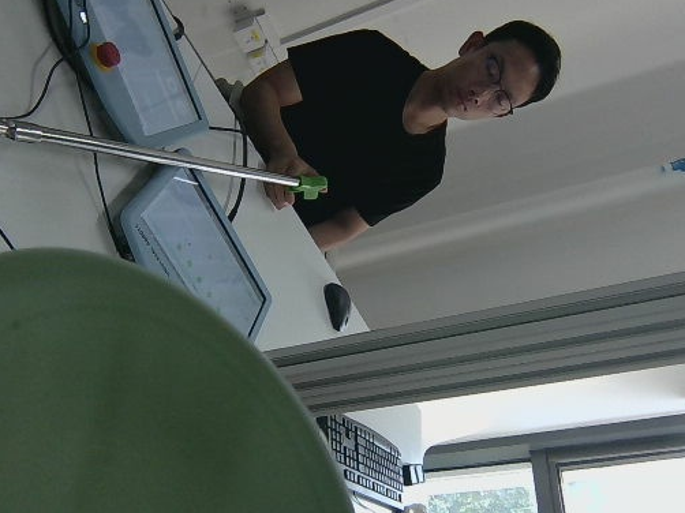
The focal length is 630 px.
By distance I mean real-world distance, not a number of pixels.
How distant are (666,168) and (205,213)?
1972 mm

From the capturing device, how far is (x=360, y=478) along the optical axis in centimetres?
129.5

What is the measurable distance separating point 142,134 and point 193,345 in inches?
26.70

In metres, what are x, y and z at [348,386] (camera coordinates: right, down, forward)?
(0.005, 0.097, 0.467)

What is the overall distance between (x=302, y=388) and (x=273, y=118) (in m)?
0.960

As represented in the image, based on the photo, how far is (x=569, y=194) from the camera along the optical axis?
2459 mm

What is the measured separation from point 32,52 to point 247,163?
49.3 cm

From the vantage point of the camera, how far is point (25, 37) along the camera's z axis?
71.5 centimetres

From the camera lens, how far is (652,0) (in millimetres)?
2088

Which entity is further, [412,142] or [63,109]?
[412,142]

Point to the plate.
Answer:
(93, 453)

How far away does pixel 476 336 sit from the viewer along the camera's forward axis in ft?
1.396

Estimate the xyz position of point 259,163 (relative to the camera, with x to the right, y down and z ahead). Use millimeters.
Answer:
(-159, -180, 1228)

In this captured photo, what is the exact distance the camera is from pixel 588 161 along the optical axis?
2.412 meters

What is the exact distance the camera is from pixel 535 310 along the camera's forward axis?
421 millimetres

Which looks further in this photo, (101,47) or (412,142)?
(412,142)

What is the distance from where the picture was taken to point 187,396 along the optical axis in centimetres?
21.5
